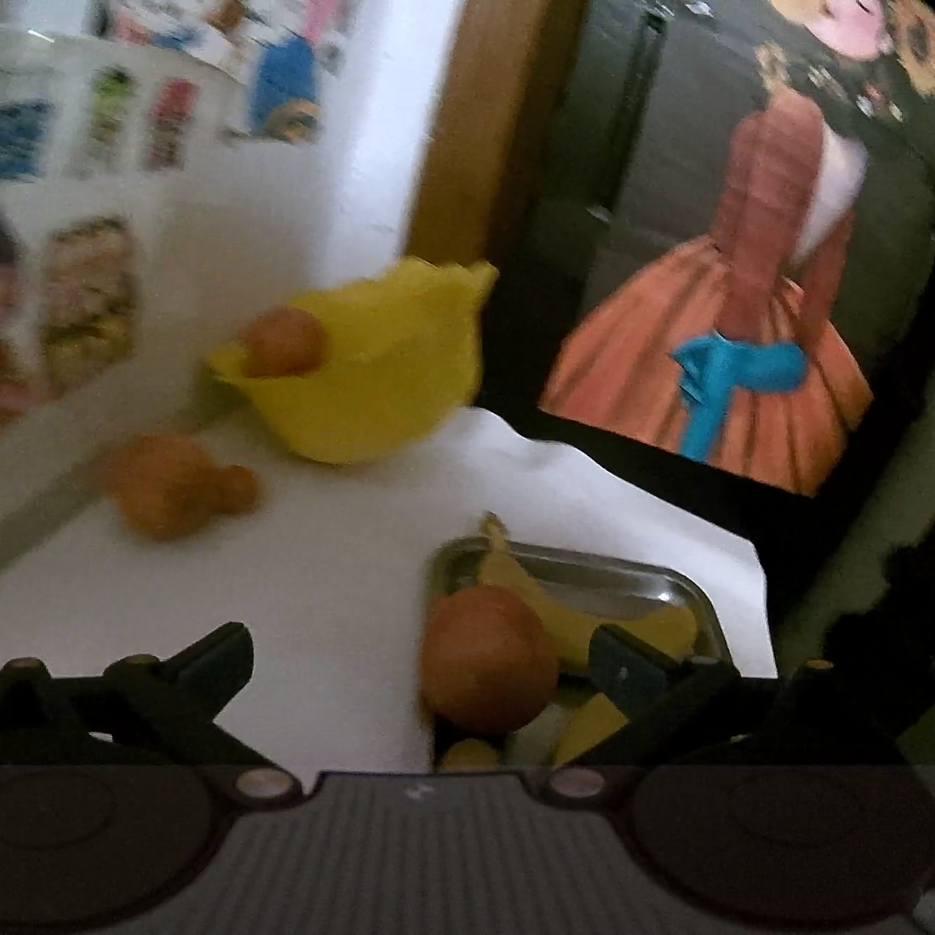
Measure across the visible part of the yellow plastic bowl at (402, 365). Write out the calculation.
True size ≈ 15.9 cm
Edge pixels: (260, 412), (478, 312)
Size in pixels = √((478 − 260)² + (412 − 312)²) = 240 px
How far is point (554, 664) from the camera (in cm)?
23.2
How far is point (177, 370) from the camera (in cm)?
35.2
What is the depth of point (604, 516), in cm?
43.3
